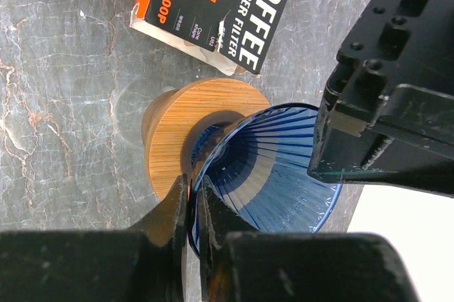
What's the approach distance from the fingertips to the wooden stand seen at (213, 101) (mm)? 58 millimetres.
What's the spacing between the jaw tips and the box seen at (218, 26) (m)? 0.169 metres.
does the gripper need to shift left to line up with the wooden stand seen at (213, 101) No.
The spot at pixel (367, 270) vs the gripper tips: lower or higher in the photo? Lower.
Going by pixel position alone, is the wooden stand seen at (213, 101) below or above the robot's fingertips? Above.
